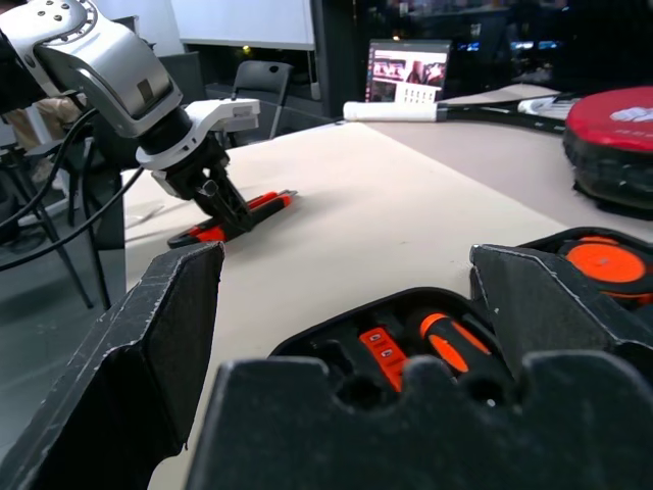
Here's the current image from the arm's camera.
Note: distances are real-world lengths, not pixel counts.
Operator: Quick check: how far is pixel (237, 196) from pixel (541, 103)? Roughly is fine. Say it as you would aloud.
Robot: Five hundred thirty-eight millimetres.
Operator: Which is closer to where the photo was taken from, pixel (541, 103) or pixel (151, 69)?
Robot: Pixel (151, 69).
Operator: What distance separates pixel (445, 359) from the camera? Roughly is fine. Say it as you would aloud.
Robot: Two hundred twenty-seven millimetres.
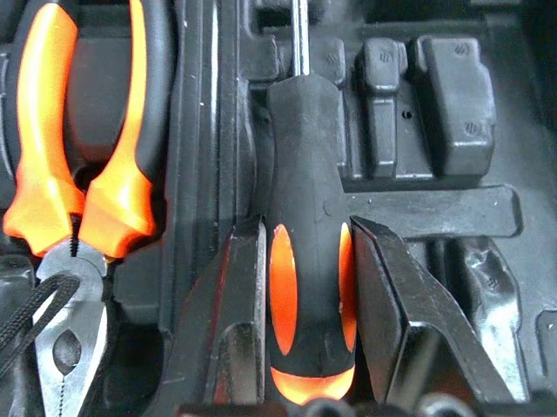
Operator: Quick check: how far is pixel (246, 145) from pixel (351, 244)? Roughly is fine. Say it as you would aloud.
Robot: Forty-six millimetres.
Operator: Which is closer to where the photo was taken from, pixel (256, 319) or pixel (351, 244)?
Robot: Pixel (256, 319).
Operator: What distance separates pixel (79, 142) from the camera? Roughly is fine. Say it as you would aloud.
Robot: One hundred eleven millimetres.
